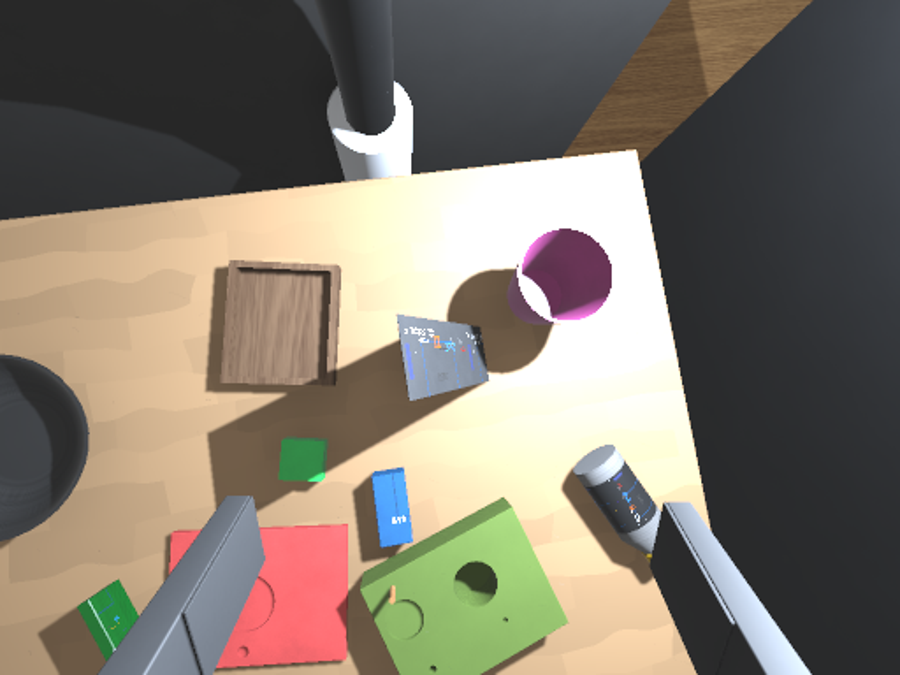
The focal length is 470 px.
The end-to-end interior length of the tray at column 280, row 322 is 0.108 meters.
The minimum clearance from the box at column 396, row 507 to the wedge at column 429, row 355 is 0.074 meters.
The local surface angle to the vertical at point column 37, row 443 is 90°.
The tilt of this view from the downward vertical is 8°.
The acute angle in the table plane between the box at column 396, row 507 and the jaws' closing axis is 81°.
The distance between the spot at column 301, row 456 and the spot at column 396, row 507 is 0.104 meters.
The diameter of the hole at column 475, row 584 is 0.042 meters.
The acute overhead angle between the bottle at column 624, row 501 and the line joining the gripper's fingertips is 54°.
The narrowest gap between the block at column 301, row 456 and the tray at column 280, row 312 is 0.053 meters.
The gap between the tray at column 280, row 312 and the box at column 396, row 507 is 0.096 meters.
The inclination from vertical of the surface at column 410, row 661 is 90°.
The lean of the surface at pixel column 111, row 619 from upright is 1°.
